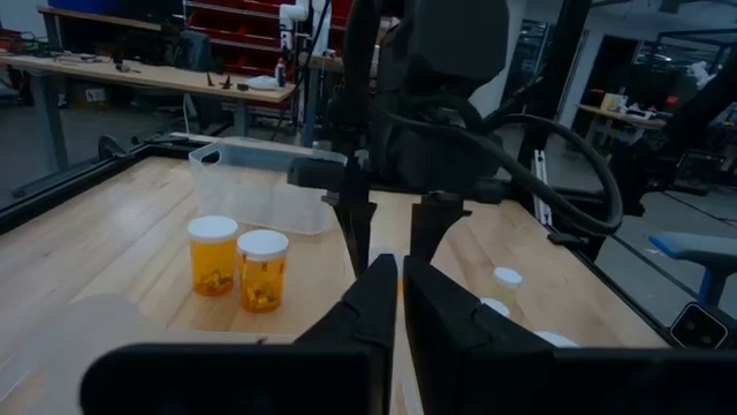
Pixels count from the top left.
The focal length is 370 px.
fingertips to the large white cap at [508, 277] along approach axis ... 22.0 cm
the large white cap at [508, 277] horizontal side vs hand ... right
the large white cap at [508, 277] up/down from approach axis (gripper frame) ... down: 12.6 cm
